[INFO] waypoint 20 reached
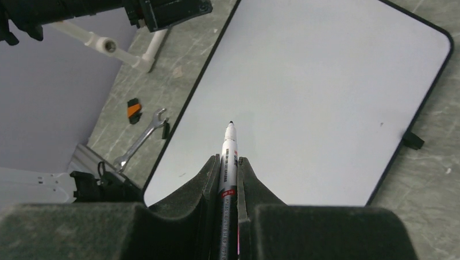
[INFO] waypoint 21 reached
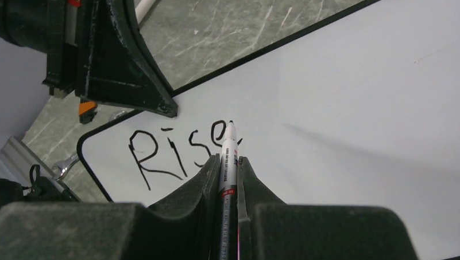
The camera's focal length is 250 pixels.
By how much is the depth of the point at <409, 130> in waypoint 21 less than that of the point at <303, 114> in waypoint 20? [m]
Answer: 0.103 m
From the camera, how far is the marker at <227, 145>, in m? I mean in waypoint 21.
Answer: 0.151 m
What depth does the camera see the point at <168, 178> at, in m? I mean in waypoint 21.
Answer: 0.283 m
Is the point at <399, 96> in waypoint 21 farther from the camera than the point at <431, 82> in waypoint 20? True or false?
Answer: false
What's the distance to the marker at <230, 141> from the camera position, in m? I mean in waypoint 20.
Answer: 0.155 m
